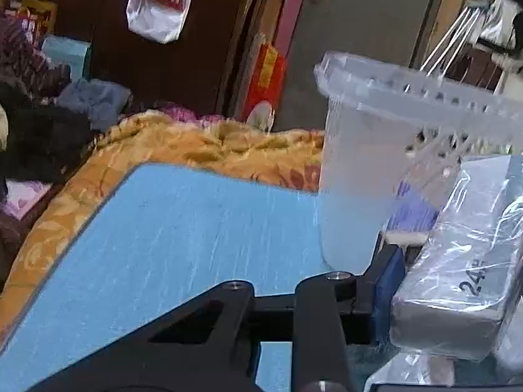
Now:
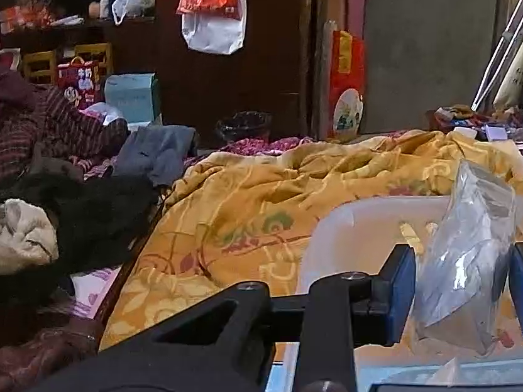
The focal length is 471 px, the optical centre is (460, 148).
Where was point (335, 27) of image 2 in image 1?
[264, 41]
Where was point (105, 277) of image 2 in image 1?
[36, 190]
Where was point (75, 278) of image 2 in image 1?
[9, 182]
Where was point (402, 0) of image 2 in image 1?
[329, 29]
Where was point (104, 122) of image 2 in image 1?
[49, 66]
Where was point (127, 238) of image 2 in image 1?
[60, 163]
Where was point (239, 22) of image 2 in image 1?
[181, 14]
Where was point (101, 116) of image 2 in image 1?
[47, 60]
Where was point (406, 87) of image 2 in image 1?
[316, 111]
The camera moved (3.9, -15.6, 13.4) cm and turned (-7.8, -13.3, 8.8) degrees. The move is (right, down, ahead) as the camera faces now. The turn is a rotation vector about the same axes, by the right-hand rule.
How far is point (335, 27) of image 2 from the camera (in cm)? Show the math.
Match in image 1: (264, 41)
Lens distortion: too large to triangulate
Depth by eye ≈ 234.4 cm
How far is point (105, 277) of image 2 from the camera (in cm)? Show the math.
Match in image 1: (36, 190)
Lens distortion: too large to triangulate
Depth by eye ≈ 70.5 cm
